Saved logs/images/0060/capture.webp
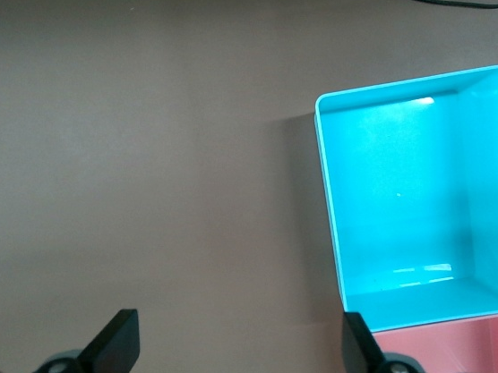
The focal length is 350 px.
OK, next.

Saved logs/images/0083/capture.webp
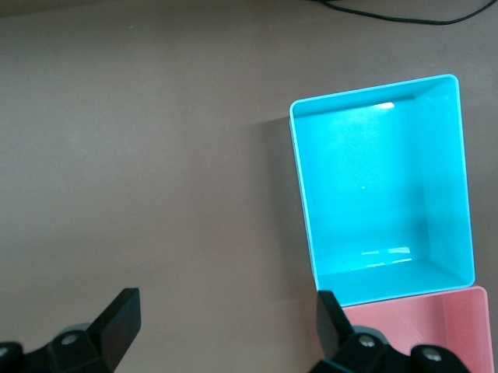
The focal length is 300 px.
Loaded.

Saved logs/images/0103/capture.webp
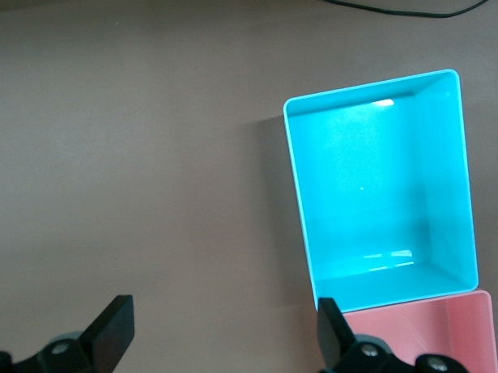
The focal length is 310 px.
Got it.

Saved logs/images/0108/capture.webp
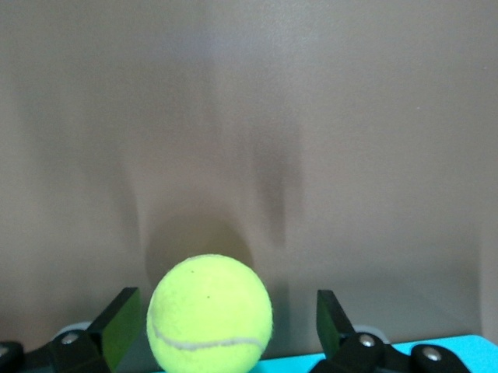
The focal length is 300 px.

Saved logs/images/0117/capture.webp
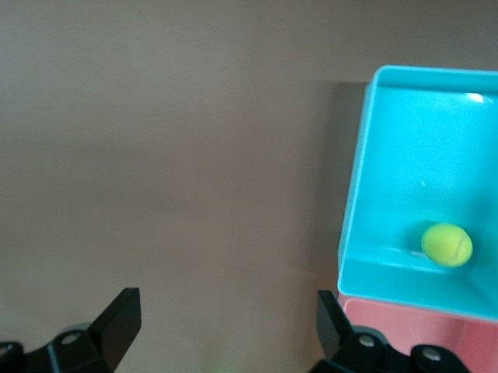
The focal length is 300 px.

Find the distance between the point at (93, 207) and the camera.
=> 60.2 cm
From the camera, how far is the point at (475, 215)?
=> 48.9 cm
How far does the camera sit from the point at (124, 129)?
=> 55.4 cm
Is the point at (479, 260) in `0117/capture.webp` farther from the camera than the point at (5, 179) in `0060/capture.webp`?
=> no
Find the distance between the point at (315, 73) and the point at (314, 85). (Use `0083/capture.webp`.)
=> 2.2 cm
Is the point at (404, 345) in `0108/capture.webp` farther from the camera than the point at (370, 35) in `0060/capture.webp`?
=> no
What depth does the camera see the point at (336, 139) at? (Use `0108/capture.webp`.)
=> 19.2 cm
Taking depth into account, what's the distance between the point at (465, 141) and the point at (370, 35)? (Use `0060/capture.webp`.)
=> 21.9 cm
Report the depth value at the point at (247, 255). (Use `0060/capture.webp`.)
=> 55.9 cm
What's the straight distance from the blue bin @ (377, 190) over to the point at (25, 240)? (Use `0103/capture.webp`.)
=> 63.7 cm
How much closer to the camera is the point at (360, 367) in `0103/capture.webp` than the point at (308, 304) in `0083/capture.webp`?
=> 47.6 cm
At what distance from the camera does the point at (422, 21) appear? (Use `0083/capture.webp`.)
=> 51.5 cm
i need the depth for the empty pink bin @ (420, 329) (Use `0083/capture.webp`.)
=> 57.3 cm
